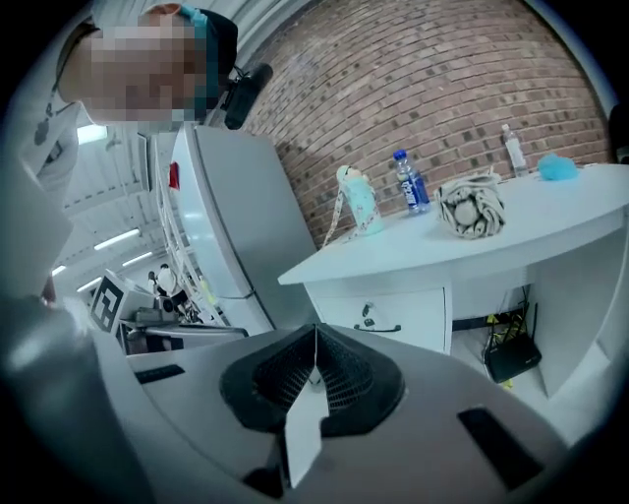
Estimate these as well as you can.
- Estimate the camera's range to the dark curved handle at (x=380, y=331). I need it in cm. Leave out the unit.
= 29.9
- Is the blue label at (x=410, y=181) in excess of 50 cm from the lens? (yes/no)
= no
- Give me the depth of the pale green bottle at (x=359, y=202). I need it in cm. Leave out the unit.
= 38.8
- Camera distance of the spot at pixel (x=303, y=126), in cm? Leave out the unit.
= 73.9
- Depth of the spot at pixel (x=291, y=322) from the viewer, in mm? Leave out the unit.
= 666
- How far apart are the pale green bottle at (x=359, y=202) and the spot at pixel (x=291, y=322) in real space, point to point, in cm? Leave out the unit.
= 60.0
